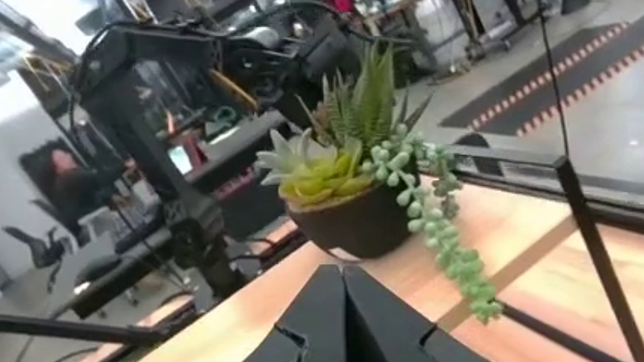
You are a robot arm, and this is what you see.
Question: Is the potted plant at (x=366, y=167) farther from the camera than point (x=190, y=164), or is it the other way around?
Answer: point (x=190, y=164)

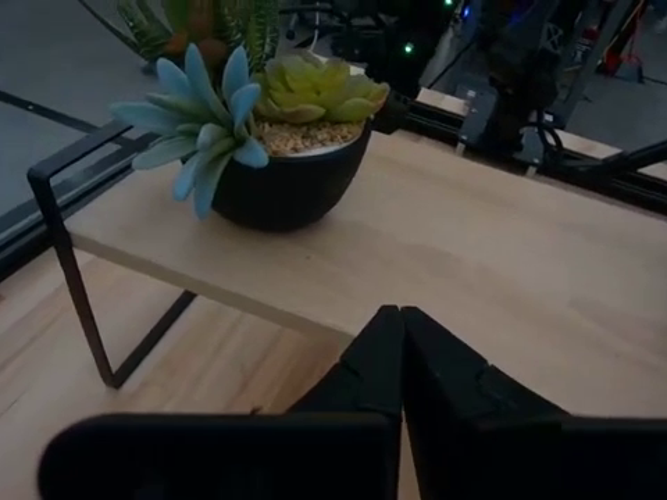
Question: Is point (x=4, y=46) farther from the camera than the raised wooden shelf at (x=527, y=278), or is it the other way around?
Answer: point (x=4, y=46)

